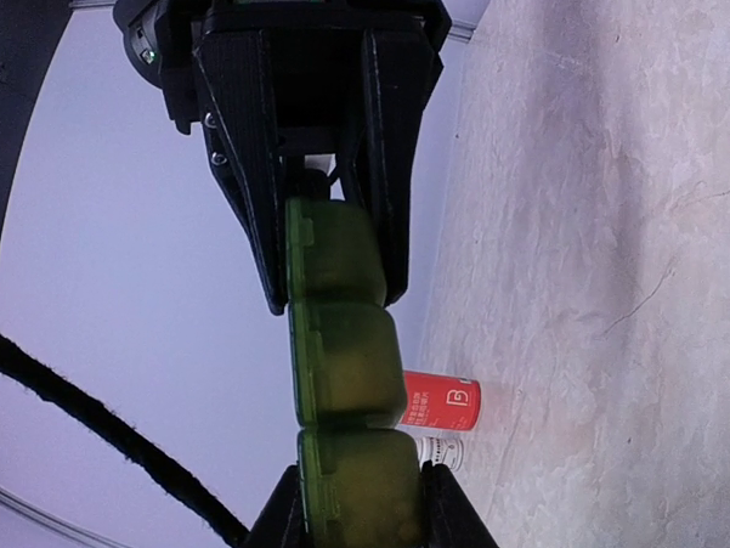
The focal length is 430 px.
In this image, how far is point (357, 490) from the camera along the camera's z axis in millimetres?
73

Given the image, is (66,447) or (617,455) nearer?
(617,455)

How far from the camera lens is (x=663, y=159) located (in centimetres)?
17.7

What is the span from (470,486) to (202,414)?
54.3 centimetres

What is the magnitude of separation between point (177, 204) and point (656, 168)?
751 millimetres

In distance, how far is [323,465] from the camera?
0.074m

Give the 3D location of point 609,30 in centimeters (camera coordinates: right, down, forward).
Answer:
(16.9, -16.7, 23.0)

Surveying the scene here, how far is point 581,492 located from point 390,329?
18.6cm

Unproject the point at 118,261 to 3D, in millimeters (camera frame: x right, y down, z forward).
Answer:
(-472, -23, 730)

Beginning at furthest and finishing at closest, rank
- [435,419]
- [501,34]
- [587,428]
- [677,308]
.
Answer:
[501,34] → [435,419] → [587,428] → [677,308]

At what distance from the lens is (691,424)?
13.1cm

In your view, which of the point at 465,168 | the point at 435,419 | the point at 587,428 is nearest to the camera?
the point at 587,428

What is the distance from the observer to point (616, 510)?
6.33 inches

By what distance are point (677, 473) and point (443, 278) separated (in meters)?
0.516

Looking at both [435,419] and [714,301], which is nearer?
[714,301]

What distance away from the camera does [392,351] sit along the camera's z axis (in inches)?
3.68

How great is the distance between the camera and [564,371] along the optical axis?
0.251 m

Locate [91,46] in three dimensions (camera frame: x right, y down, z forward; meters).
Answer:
(-0.623, -0.517, 0.744)

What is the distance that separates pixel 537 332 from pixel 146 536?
2.867ft

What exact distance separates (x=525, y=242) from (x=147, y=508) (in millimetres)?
847

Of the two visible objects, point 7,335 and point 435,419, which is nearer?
point 435,419

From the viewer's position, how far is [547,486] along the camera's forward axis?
0.759 feet

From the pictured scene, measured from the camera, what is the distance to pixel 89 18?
2.448ft
